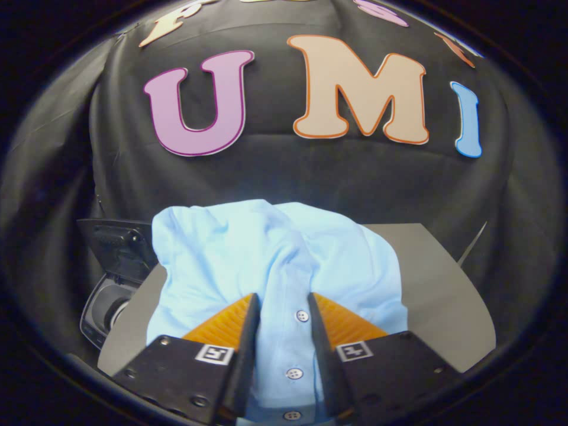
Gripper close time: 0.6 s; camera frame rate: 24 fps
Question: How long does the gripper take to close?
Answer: 0.6 s

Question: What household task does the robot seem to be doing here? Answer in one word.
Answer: Folding

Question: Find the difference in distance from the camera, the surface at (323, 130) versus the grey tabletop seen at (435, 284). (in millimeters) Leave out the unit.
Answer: 197

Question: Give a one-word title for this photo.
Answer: Laundry

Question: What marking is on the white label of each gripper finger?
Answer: A black square-style marker

